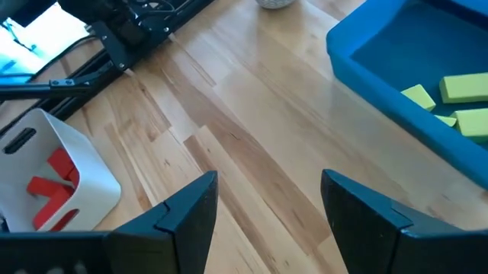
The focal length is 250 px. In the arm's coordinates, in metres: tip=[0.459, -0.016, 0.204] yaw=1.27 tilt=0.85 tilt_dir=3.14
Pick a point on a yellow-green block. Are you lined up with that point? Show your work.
Yellow-green block: pixel (415, 92)
Where the gripper would land if lowered vertically: (313, 226)
Error right in the picture ≈ 0.132 m
Error up in the picture ≈ 0.137 m
Picture right, in the arm's axes = (cos(yaw), sin(yaw)) = (cos(1.27), sin(1.27)) = (0.296, 0.955)
Picture up, in the arm's axes = (-sin(yaw), cos(yaw)) = (-0.955, 0.296)
Move = error right * picture right + error up * picture up = 0.132 * (0.296, 0.955) + 0.137 * (-0.955, 0.296) = (-0.092, 0.167) m
New position = tip + move = (0.459, -0.016) + (-0.092, 0.167) = (0.367, 0.151) m
Length of the move = sqrt((-0.092)^2 + 0.167^2) = 0.191 m
Lined up (within 0.02 m)? 0.191 >= 0.02, so no
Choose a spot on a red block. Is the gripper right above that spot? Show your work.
Red block: pixel (58, 199)
Where the gripper would land if lowered vertically: (313, 226)
Error right in the picture ≈ -0.359 m
Error up in the picture ≈ 0.040 m
Picture right, in the arm's axes = (cos(yaw), sin(yaw)) = (cos(1.27), sin(1.27)) = (0.296, 0.955)
Picture up, in the arm's axes = (-sin(yaw), cos(yaw)) = (-0.955, 0.296)
Move = error right * picture right + error up * picture up = -0.359 * (0.296, 0.955) + 0.040 * (-0.955, 0.296) = (-0.144, -0.331) m
New position = tip + move = (0.459, -0.016) + (-0.144, -0.331) = (0.315, -0.347) m
Length of the move = sqrt((-0.144)^2 + (-0.331)^2) = 0.361 m
Lined up (within 0.02 m)? 0.361 >= 0.02, so no
